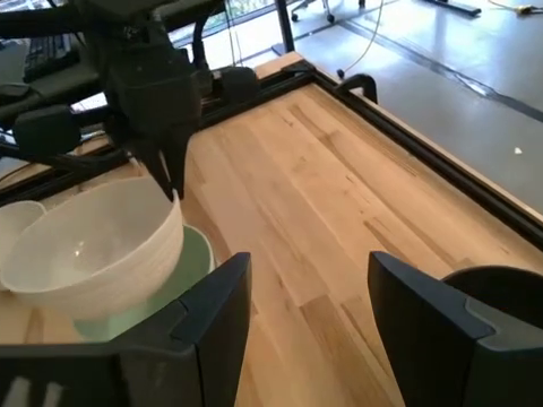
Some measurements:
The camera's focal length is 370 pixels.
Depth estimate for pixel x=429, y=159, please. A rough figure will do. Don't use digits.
fifty-five centimetres

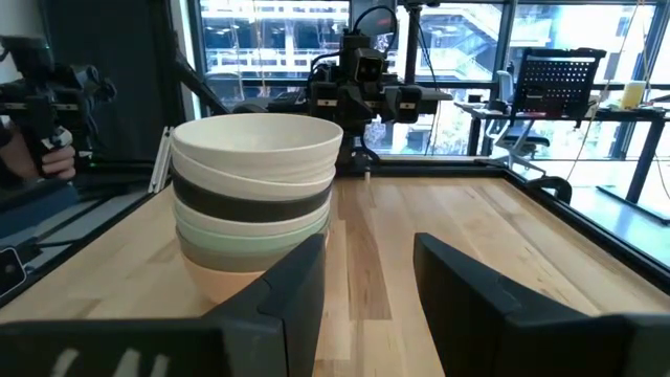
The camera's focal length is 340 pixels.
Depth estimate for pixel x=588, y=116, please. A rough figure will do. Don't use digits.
two hundred twenty-nine centimetres

